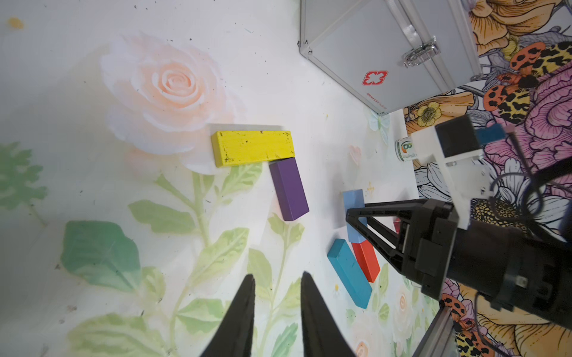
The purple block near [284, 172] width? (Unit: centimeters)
3.1 cm
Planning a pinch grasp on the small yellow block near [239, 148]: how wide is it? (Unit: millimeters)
29 mm
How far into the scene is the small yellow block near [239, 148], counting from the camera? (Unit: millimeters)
184 mm
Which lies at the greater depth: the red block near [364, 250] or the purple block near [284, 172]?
the red block
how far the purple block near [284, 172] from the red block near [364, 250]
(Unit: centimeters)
17.4 cm
